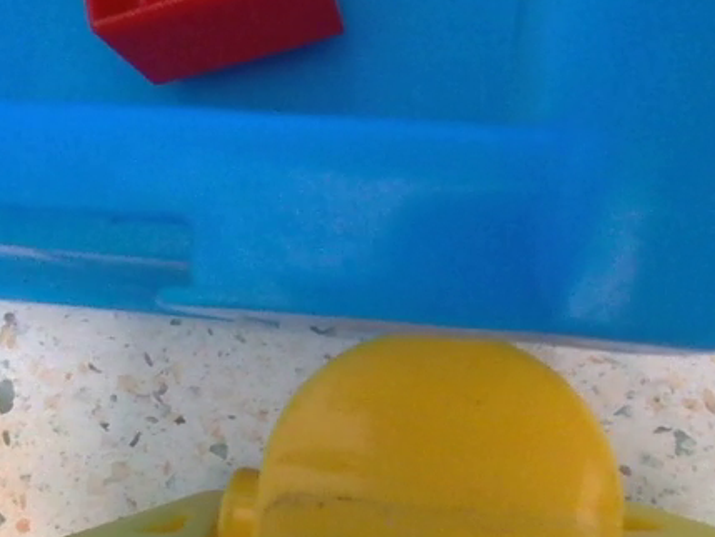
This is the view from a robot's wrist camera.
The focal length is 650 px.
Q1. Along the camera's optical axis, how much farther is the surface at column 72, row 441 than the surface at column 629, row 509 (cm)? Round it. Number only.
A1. 3

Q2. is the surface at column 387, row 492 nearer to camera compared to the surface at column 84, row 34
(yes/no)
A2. Yes

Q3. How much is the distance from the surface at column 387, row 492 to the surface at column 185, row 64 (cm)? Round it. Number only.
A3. 7

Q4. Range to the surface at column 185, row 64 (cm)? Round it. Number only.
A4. 10

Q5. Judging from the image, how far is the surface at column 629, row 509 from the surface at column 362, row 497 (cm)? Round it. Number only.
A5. 4

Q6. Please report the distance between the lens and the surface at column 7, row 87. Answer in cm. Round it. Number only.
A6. 12

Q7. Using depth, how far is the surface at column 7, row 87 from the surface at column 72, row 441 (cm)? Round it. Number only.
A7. 6

